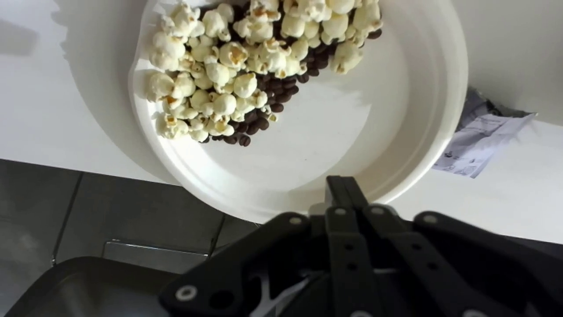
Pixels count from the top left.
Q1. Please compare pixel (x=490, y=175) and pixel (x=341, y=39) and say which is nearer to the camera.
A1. Between pixel (x=341, y=39) and pixel (x=490, y=175), the nearer to the camera turns out to be pixel (x=341, y=39).

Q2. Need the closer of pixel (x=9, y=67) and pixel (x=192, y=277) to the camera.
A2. Comparing pixel (x=9, y=67) with pixel (x=192, y=277), the nearer to the camera is pixel (x=192, y=277).

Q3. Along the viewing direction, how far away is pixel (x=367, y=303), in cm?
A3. Measured from the camera, pixel (x=367, y=303) is 7.3 cm away.

